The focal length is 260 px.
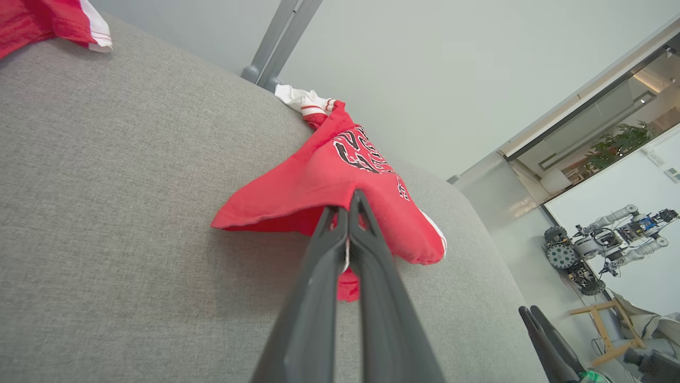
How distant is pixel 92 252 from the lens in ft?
0.542

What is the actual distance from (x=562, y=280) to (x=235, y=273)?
290.8 centimetres

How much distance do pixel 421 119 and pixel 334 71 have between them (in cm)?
37.5

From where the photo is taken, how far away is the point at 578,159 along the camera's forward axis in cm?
363.2

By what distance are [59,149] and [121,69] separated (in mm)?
123

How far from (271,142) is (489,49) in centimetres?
76.6

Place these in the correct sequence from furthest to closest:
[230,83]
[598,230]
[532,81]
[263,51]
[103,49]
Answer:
[598,230] → [532,81] → [263,51] → [230,83] → [103,49]

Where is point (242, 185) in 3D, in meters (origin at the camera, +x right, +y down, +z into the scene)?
(-0.100, 0.002, 0.266)

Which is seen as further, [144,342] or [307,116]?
[307,116]

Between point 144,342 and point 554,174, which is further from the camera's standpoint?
point 554,174

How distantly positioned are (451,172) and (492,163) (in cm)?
255.0

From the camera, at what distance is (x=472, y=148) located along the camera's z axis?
3.638 ft

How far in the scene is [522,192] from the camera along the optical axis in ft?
10.739

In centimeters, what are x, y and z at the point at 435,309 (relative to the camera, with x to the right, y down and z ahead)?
(12.7, 16.7, 34.1)

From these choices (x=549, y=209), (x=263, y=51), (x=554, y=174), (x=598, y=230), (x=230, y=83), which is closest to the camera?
(x=230, y=83)

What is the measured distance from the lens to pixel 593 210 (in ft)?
9.343

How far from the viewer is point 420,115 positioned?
3.013 feet

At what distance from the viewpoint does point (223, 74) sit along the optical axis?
1.233ft

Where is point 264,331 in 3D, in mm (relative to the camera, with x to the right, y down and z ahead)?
(-60, 117, 204)

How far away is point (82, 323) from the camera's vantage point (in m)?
0.145

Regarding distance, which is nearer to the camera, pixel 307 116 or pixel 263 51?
pixel 307 116

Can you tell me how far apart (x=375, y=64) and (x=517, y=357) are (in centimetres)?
73.4

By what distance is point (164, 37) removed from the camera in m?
0.592
